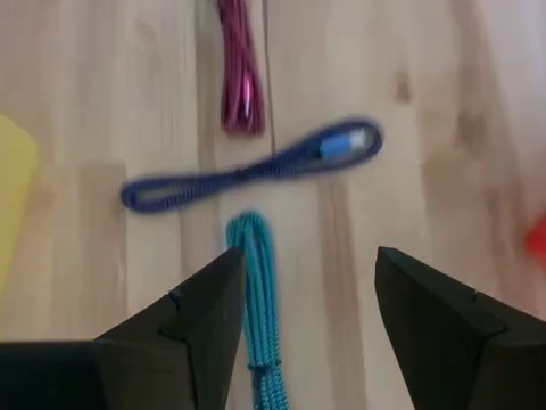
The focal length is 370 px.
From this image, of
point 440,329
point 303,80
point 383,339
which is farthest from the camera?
point 303,80

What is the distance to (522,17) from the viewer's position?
0.224 m

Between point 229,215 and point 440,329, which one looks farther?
point 229,215

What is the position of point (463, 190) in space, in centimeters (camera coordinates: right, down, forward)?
(11.1, -0.8, 21.3)

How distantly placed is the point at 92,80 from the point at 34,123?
44 mm

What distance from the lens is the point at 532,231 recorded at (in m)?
0.206

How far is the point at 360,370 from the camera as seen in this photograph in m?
0.203

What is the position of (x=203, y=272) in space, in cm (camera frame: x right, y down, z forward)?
(-1.6, 1.6, 8.6)

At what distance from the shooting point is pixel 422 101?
0.220 m

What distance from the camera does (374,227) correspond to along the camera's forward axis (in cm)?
21.2

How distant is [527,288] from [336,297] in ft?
0.353

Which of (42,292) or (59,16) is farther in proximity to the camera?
(59,16)

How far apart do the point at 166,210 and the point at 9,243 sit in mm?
93

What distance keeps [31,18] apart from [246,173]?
0.173 metres

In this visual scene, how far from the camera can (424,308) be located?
78 millimetres

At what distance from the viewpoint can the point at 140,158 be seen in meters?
0.224

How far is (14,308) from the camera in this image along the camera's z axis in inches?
8.48
